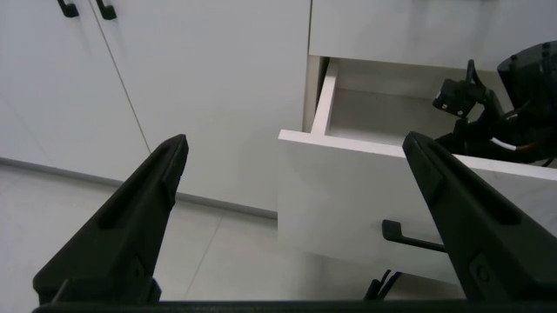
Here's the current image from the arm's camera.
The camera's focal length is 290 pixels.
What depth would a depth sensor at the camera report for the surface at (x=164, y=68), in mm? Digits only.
541

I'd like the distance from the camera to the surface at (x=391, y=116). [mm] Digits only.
640

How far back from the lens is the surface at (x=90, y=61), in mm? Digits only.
571

